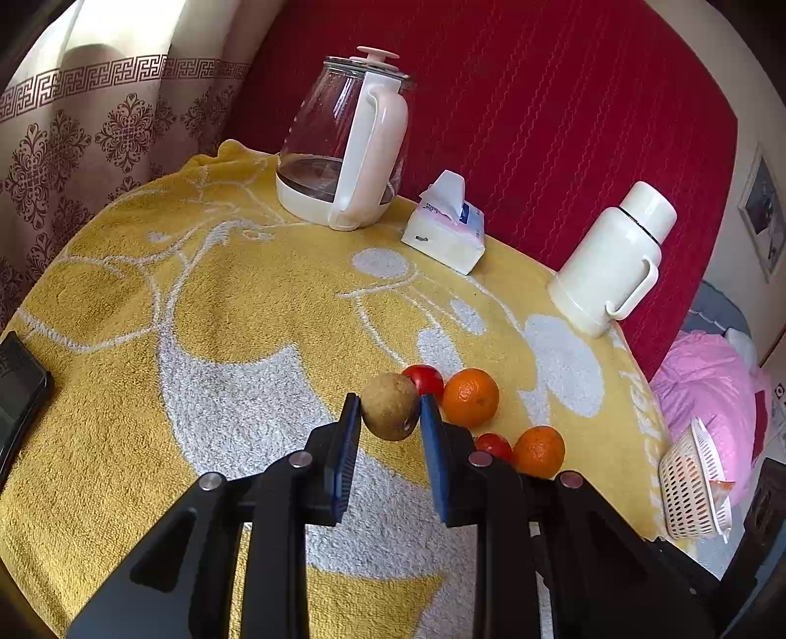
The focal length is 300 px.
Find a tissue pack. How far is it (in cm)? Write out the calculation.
Pixel: (445, 239)
Edge pixels: (419, 202), (484, 238)
Span in the image = √((484 - 419)² + (238 - 202)²) = 74 px
Real span ≈ 8.6 cm
Depth = focal length · real span / span in the image = 300 · 8.6 / 74 = 34.9 cm
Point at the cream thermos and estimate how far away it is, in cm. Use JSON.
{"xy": [614, 261], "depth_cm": 32.5}
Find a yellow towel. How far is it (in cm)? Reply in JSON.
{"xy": [221, 320], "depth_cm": 18.1}
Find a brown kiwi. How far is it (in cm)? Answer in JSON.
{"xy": [391, 411], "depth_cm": 11.5}
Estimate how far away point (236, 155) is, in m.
0.30
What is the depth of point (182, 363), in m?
0.15
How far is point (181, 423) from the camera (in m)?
0.13
